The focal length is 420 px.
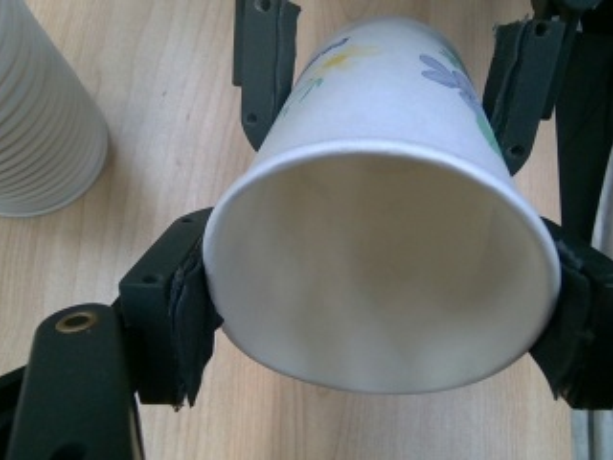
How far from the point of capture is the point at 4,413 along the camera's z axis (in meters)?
0.06

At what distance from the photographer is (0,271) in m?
0.19

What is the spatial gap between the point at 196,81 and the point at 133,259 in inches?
3.83

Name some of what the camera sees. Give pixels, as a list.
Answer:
- cup (380,278)

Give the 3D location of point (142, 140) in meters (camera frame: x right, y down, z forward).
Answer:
(-0.081, -0.044, 0.208)

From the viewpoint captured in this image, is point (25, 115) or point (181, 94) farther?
point (181, 94)

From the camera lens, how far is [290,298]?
0.325ft

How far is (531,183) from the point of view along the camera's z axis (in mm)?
231

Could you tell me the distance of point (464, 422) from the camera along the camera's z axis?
0.645 ft

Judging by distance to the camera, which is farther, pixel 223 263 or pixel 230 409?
pixel 230 409

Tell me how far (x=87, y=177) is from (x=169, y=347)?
15.2cm

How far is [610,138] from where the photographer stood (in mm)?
246

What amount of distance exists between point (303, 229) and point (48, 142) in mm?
111

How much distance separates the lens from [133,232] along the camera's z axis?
0.649 ft

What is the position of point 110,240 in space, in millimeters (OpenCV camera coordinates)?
(-91, 5, 196)

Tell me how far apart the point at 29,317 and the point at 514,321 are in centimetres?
19.4

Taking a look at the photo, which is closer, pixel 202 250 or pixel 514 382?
pixel 202 250

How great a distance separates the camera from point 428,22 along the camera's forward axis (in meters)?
0.24
